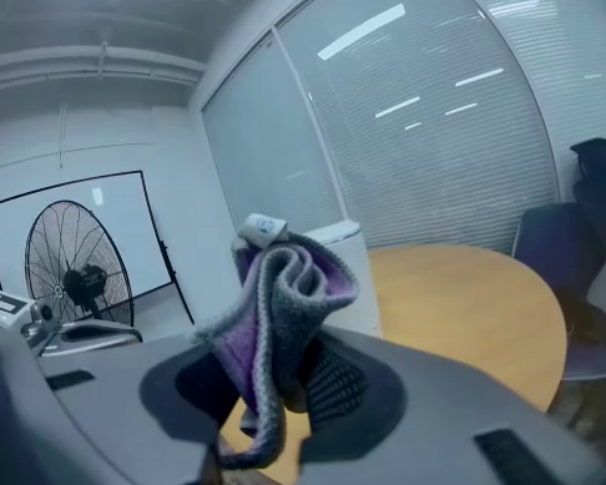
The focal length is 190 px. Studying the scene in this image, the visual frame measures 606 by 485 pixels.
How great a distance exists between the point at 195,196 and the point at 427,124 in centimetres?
179.6

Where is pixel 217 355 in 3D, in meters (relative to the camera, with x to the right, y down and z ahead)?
(-0.032, 0.046, 0.064)

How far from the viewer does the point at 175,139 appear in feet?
4.745

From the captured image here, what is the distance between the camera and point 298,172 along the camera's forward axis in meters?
1.149

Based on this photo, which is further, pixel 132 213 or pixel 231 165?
pixel 231 165

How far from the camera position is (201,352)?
0.204 feet

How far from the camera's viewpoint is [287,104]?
1026mm

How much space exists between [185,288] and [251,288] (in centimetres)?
166.8

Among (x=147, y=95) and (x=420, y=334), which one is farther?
(x=147, y=95)

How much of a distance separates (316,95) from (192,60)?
1427mm

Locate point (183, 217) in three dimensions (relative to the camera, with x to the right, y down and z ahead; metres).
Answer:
(-1.049, -0.210, 1.455)

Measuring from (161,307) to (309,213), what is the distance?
132.7 centimetres

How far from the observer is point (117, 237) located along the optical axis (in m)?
0.905

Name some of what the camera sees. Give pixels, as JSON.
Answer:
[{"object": "cloth", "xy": [283, 309]}]

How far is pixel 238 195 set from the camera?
1.527 metres

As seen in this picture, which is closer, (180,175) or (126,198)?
(126,198)

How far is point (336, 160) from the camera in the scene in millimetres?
997

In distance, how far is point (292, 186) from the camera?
1.206m
